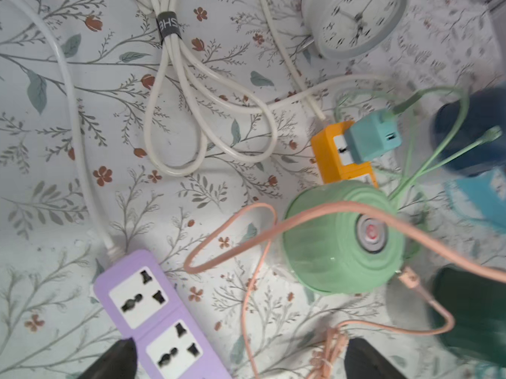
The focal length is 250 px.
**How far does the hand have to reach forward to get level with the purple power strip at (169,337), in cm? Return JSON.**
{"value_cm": 7.6}

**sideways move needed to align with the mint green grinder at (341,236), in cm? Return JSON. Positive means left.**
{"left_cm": -6.3}

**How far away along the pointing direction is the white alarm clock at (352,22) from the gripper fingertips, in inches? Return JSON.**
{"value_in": 10.7}

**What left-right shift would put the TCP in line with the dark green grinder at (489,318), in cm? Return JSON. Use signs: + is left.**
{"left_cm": -20.9}

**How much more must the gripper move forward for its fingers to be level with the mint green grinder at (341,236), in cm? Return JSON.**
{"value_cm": 8.0}

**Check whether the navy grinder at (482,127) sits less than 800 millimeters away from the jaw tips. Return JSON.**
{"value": true}

